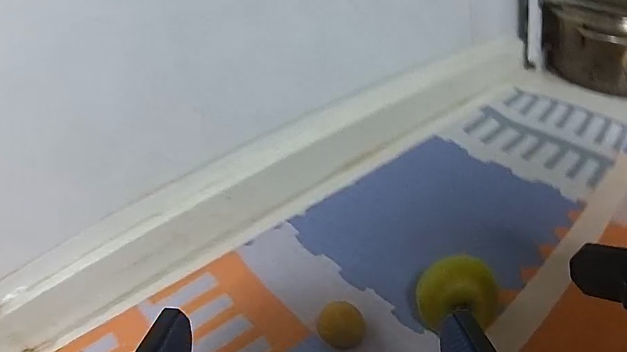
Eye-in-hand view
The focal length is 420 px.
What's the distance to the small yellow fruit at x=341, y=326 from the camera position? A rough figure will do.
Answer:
23 centimetres
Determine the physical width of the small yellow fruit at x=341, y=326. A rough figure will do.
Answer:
3 centimetres
